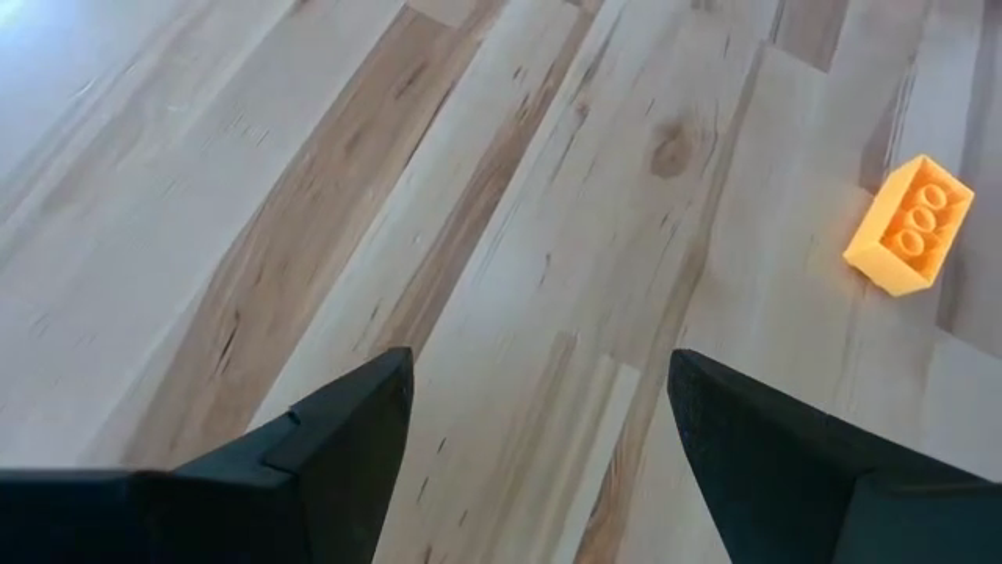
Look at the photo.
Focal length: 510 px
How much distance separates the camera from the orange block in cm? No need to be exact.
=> Depth: 24 centimetres.
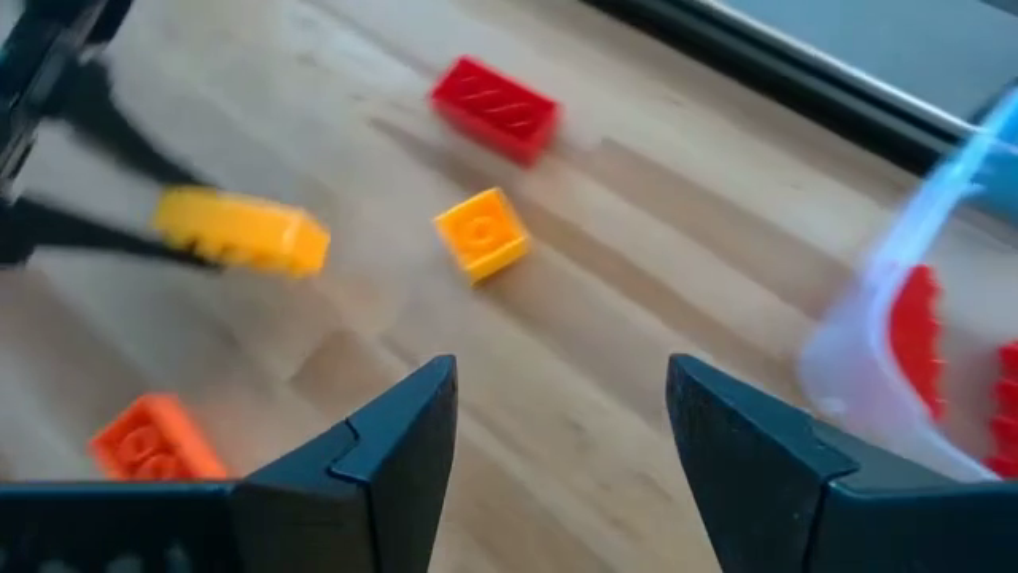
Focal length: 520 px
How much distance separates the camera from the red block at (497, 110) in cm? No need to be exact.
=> Depth: 27 centimetres.
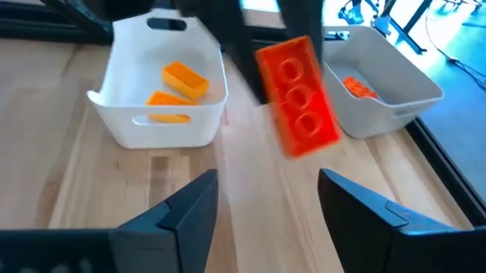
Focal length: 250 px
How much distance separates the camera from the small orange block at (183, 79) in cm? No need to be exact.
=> Depth: 36 centimetres.
